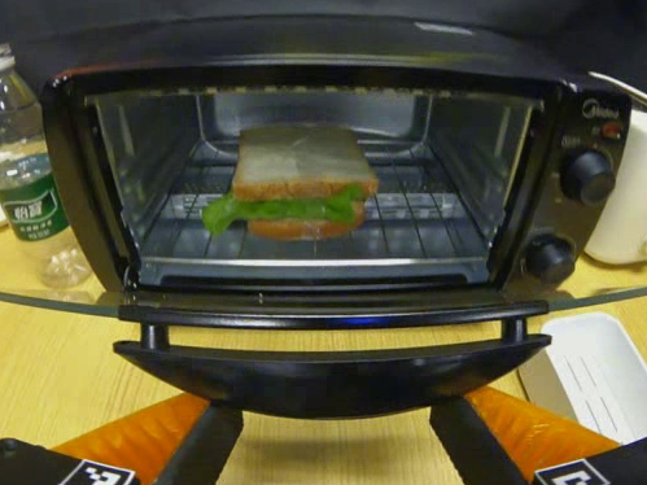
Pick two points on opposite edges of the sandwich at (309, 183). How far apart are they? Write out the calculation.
Physical size ≈ 9.5 cm
Edges: (231, 183), (377, 183)
Size in pixels = 377 − 231 = 146 px
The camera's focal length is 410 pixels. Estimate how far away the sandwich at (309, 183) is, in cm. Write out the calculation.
Depth = focal length × physical size ÷ size in pixels = 410 × 9.5 ÷ 146 = 26.7 cm
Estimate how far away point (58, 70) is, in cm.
51.8
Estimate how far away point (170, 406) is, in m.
0.112
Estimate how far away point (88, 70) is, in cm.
16.7
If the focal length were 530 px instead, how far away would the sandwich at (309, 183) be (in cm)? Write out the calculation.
Depth = focal length × physical size ÷ size in pixels = 530 × 9.5 ÷ 146 = 34.5 cm
